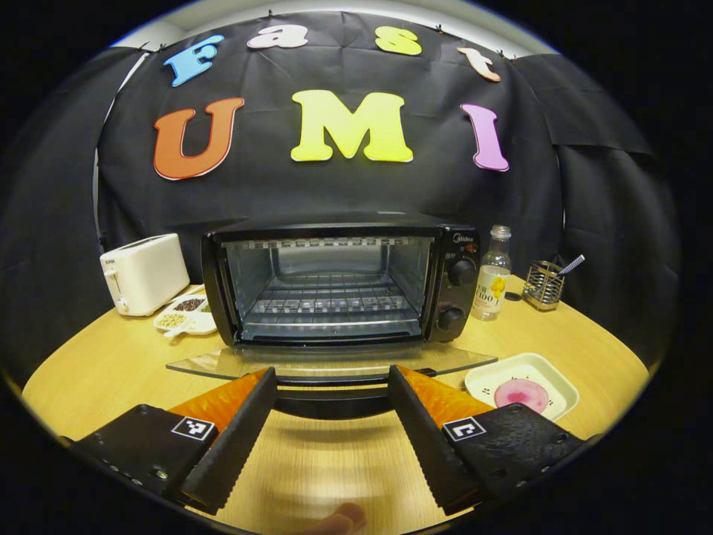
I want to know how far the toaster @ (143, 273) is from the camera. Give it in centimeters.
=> Approximately 32.3 centimeters
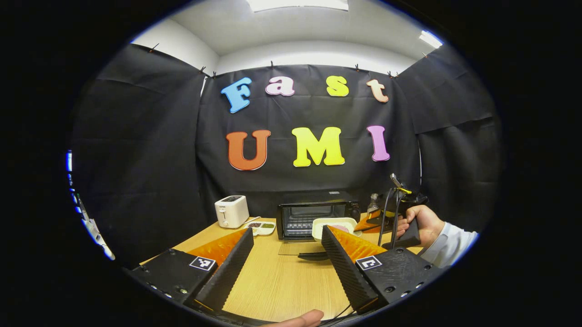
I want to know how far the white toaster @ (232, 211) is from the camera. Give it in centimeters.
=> Approximately 62.6 centimeters
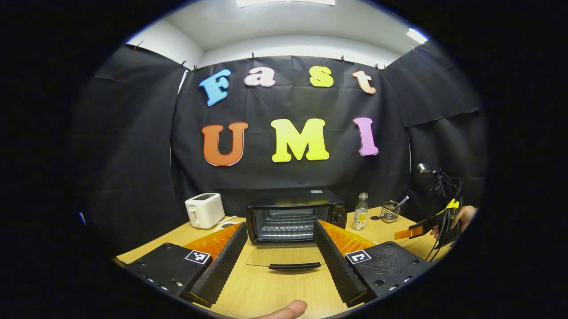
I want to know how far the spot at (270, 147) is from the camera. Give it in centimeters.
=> Approximately 80.9 centimeters
